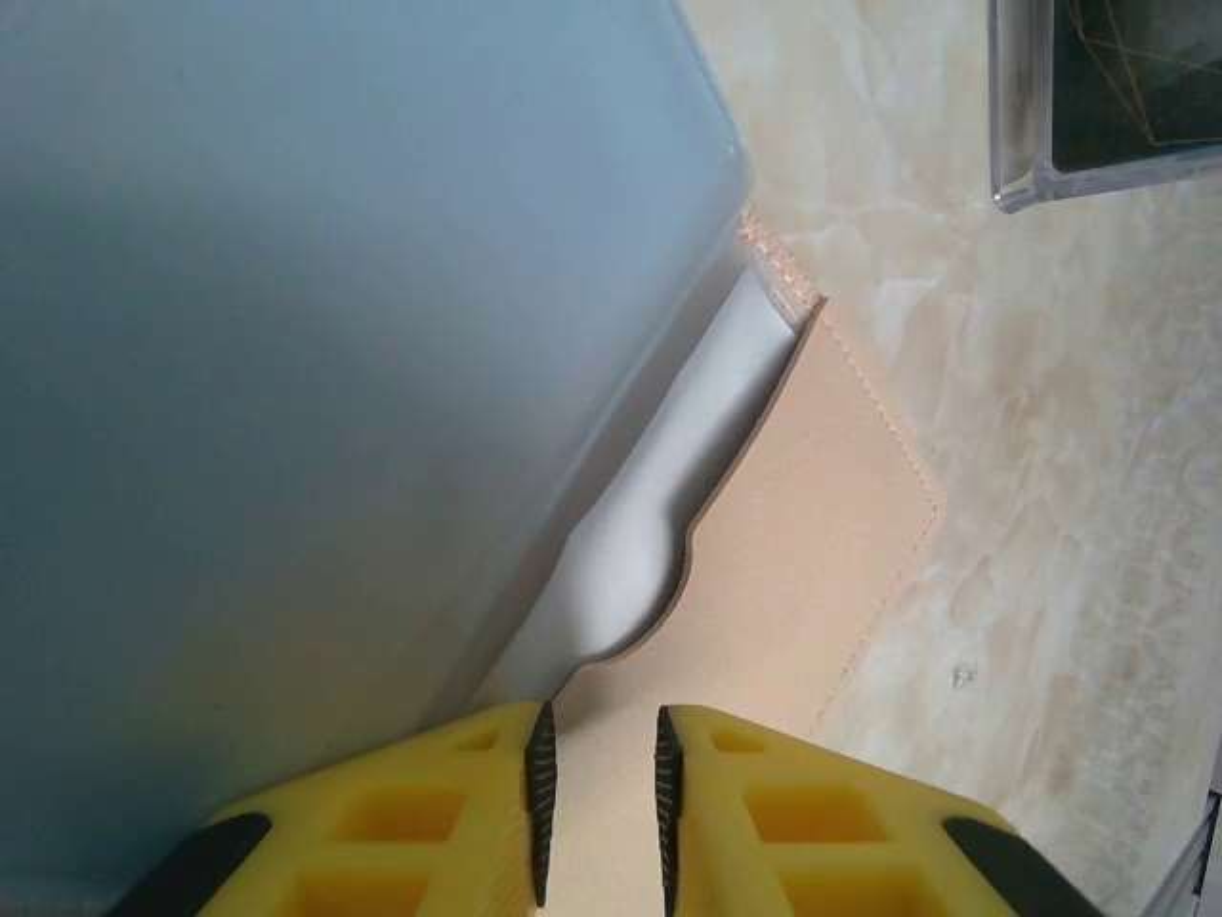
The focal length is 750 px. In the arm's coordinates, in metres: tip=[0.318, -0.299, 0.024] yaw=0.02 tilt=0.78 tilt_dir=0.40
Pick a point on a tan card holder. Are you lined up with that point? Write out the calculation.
Tan card holder: at (800, 553)
Going straight down, the gripper lands at: (559, 712)
Error right in the picture ≈ 0.053 m
Error up in the picture ≈ 0.011 m
Picture right, in the arm's axes = (cos(yaw), sin(yaw)) = (cos(0.02), sin(0.02)) = (1.000, 0.020)
Picture up, in the arm's axes = (-sin(yaw), cos(yaw)) = (-0.020, 1.000)
Move = error right · picture right + error up · picture up = 0.053 · (1.000, 0.020) + 0.011 · (-0.020, 1.000) = (0.053, 0.012) m
New position = tip + move = (0.318, -0.299) + (0.053, 0.012) = (0.371, -0.287) m
Length of the move = √(0.053² + 0.012²) = 0.054 m
Lined up (within 0.02 m)? 0.054 ≥ 0.02, so no
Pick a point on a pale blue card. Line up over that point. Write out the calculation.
Pale blue card: at (285, 383)
Going straight down, the gripper lands at: (559, 712)
Error right in the picture ≈ -0.032 m
Error up in the picture ≈ 0.046 m
Picture right, in the arm's axes = (cos(yaw), sin(yaw)) = (cos(0.02), sin(0.02)) = (1.000, 0.020)
Picture up, in the arm's axes = (-sin(yaw), cos(yaw)) = (-0.020, 1.000)
Move = error right · picture right + error up · picture up = -0.032 · (1.000, 0.020) + 0.046 · (-0.020, 1.000) = (-0.033, 0.045) m
New position = tip + move = (0.318, -0.299) + (-0.033, 0.045) = (0.285, -0.254) m
Length of the move = √((-0.033)² + 0.045²) = 0.056 m
Lined up already (within 0.02 m)? 0.056 ≥ 0.02, so no
